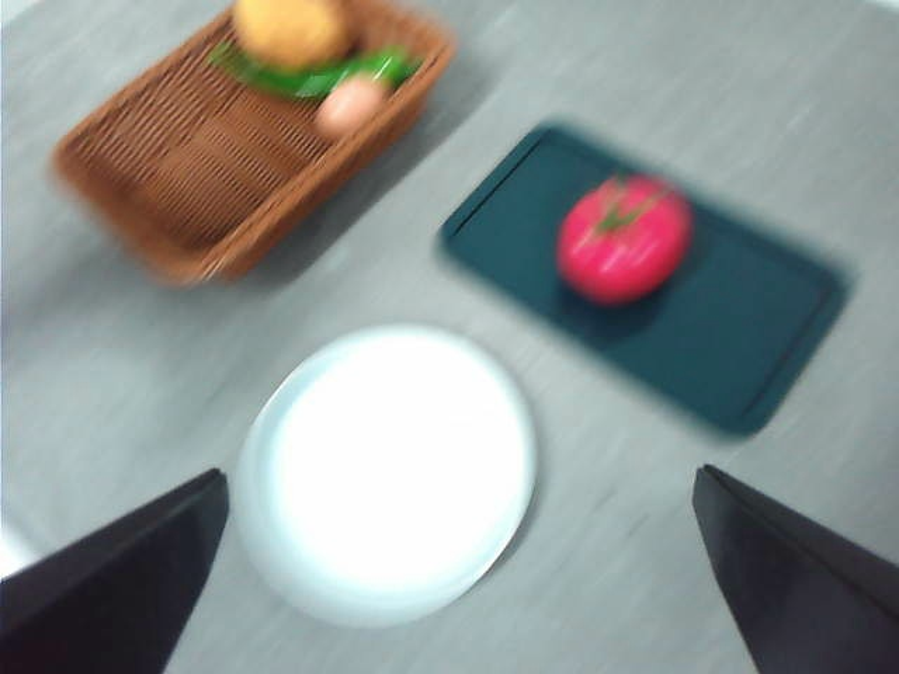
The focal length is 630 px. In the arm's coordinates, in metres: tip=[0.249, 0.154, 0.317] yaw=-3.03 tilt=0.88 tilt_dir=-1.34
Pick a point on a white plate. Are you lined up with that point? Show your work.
White plate: pixel (385, 476)
Where the gripper would land if lowered vertically: (527, 619)
Offset right in the image: about -0.089 m
Offset up in the image: about 0.085 m
Image right, in the arm's axes = (cos(yaw), sin(yaw)) = (cos(-3.03), sin(-3.03)) = (-0.994, -0.111)
Image up, in the arm's axes = (-sin(yaw), cos(yaw)) = (0.111, -0.994)
Move = offset right * image right + offset up * image up = -0.089 * (-0.994, -0.111) + 0.085 * (0.111, -0.994) = (0.098, -0.075) m
Goal = tip + move = (0.249, 0.154) + (0.098, -0.075) = (0.347, 0.079) m
Distance to move = sqrt(0.098^2 + (-0.075)^2) = 0.123 m
Lined up (within 0.02 m)? 0.123 >= 0.02, so no
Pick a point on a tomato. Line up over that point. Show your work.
Tomato: pixel (625, 232)
Where the gripper would land if lowered vertically: (527, 619)
Offset right in the image: about 0.076 m
Offset up in the image: about 0.219 m
Image right, in the arm's axes = (cos(yaw), sin(yaw)) = (cos(-3.03), sin(-3.03)) = (-0.994, -0.111)
Image up, in the arm's axes = (-sin(yaw), cos(yaw)) = (0.111, -0.994)
Move = offset right * image right + offset up * image up = 0.076 * (-0.994, -0.111) + 0.219 * (0.111, -0.994) = (-0.051, -0.226) m
Goal = tip + move = (0.249, 0.154) + (-0.051, -0.226) = (0.198, -0.072) m
Distance to move = sqrt((-0.051)^2 + (-0.226)^2) = 0.232 m
Lined up before moving (within 0.02 m)? 0.232 >= 0.02, so no
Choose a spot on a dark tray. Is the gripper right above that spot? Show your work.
Dark tray: pixel (722, 340)
Where the gripper would land if lowered vertically: (527, 619)
Offset right in the image: about 0.141 m
Offset up in the image: about 0.172 m
Image right, in the arm's axes = (cos(yaw), sin(yaw)) = (cos(-3.03), sin(-3.03)) = (-0.994, -0.111)
Image up, in the arm's axes = (-sin(yaw), cos(yaw)) = (0.111, -0.994)
Move = offset right * image right + offset up * image up = 0.141 * (-0.994, -0.111) + 0.172 * (0.111, -0.994) = (-0.121, -0.187) m
Goal = tip + move = (0.249, 0.154) + (-0.121, -0.187) = (0.128, -0.033) m
Distance to move = sqrt((-0.121)^2 + (-0.187)^2) = 0.223 m
Lined up (within 0.02 m)? 0.223 >= 0.02, so no
